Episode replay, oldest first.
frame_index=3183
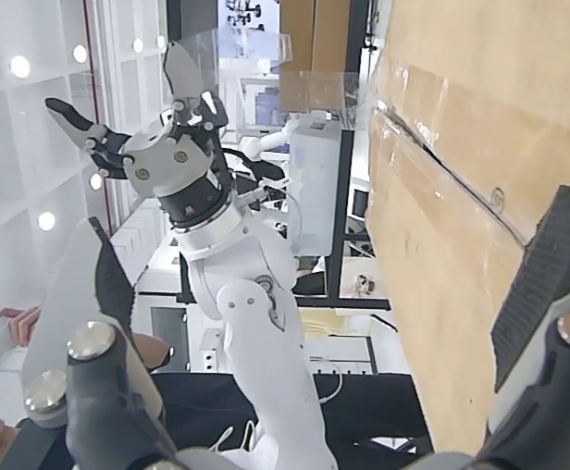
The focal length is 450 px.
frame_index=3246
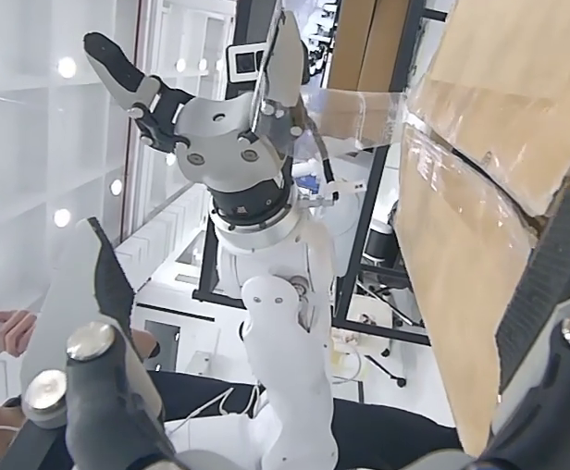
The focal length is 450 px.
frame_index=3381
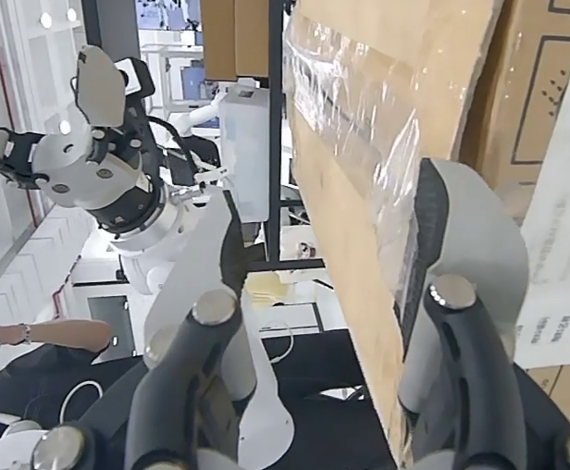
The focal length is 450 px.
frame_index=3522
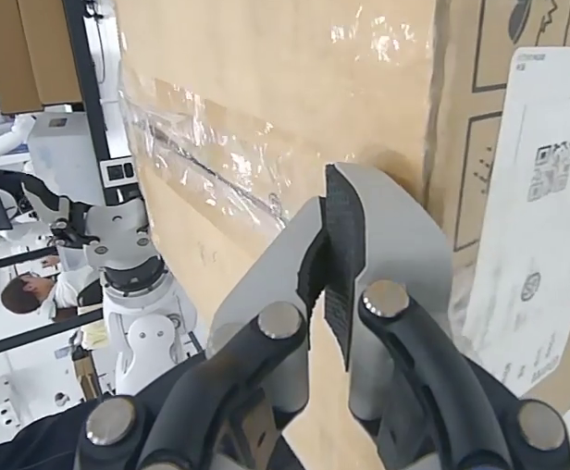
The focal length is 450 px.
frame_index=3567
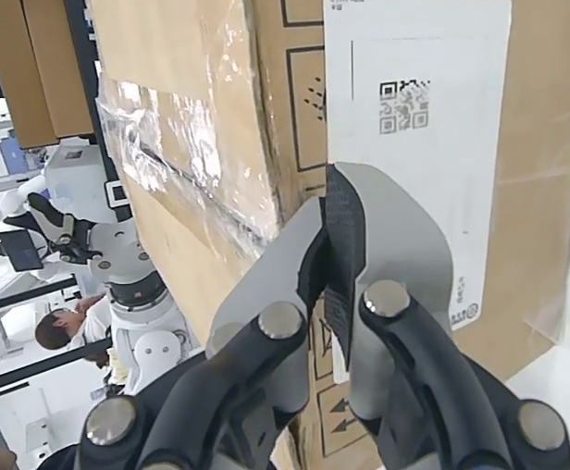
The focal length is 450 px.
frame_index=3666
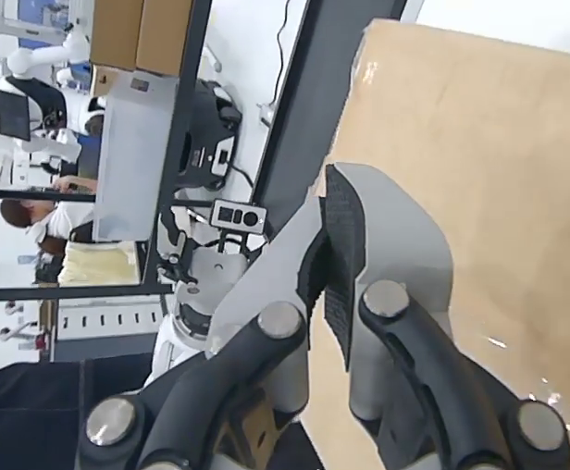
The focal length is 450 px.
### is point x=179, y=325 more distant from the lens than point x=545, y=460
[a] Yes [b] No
a

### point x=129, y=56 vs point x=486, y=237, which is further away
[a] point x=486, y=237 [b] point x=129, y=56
b

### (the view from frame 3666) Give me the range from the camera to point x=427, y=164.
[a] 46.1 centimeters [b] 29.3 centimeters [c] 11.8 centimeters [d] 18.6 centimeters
d

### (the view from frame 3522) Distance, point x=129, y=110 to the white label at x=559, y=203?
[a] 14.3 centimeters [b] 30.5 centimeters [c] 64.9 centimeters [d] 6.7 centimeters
b

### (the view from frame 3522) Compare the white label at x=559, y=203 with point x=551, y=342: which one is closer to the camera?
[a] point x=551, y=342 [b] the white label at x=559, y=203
b

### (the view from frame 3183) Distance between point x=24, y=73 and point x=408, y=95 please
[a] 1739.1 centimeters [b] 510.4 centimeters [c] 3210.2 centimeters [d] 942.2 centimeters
b

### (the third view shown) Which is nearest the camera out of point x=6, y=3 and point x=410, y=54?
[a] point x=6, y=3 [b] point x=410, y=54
b

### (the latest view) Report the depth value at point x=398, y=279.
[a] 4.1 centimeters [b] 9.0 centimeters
b

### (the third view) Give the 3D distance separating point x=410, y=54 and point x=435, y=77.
2.2 centimeters

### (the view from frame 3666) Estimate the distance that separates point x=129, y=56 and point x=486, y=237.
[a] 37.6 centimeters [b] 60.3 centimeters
b

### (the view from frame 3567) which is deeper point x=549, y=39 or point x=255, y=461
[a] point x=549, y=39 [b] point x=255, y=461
a

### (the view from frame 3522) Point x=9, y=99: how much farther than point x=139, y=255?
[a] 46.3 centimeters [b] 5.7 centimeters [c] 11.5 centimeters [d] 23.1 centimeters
d

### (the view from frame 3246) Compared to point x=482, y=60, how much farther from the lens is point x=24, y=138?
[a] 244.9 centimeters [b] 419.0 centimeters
b

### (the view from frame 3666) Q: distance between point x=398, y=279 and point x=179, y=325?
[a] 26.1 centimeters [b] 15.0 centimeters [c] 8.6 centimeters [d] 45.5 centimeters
d

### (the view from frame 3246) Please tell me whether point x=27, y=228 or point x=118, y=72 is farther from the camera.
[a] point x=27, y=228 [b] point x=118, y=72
a

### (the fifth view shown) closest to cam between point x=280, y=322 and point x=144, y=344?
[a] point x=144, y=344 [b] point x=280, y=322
b

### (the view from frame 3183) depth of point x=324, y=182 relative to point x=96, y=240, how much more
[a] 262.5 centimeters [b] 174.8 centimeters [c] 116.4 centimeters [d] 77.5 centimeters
d

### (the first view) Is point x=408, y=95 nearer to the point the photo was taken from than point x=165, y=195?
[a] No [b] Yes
b

